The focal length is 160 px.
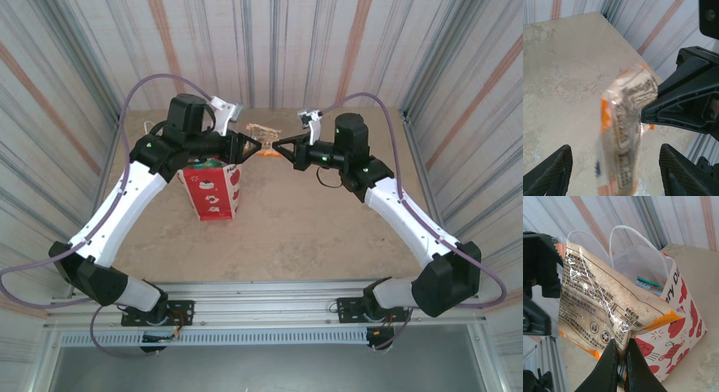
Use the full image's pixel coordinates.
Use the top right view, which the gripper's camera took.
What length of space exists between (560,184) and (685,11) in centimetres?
69.8

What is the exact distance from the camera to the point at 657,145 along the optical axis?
0.54 m

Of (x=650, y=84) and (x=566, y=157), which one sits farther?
(x=650, y=84)

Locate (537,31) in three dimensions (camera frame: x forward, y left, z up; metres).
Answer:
(0.540, 0.292, 0.232)

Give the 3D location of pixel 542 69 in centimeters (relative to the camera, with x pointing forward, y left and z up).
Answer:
(48.0, 24.2, 8.8)

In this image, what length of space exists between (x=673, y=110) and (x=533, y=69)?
45.7 centimetres

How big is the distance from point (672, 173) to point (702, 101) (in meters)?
0.09

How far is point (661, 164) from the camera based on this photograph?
0.301ft

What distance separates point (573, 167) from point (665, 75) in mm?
587

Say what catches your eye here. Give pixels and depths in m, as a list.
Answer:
- hanging packet (625, 130): 0.113 m

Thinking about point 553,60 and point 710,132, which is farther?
point 553,60

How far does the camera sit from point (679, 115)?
0.15m

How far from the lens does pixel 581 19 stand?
679 mm

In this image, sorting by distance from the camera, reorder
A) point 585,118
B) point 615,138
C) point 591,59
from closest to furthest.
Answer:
1. point 615,138
2. point 585,118
3. point 591,59

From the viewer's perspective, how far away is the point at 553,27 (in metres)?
0.58

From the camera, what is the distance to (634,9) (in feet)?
2.35

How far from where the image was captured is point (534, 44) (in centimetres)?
51.0

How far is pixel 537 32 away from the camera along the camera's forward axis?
0.54 meters
